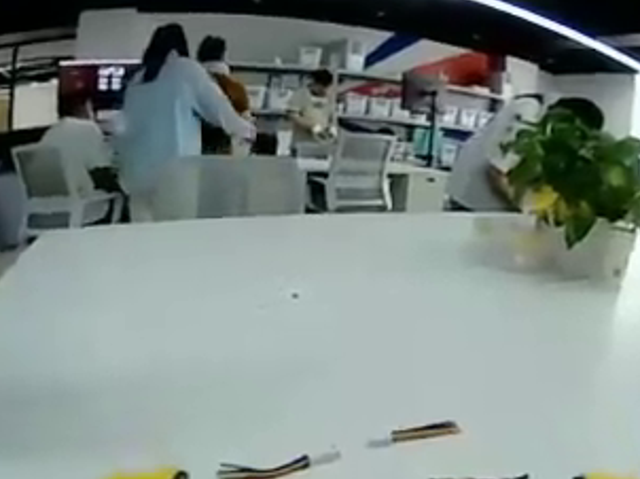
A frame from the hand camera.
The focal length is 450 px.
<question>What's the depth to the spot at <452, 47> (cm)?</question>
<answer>579.0 cm</answer>
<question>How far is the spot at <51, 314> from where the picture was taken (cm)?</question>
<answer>53.4 cm</answer>
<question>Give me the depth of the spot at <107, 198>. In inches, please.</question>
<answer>80.8 in</answer>
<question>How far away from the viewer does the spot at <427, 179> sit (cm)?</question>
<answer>323.7 cm</answer>
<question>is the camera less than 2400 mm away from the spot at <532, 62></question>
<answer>no</answer>
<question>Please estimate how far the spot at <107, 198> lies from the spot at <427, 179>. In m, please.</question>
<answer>2.219 m</answer>
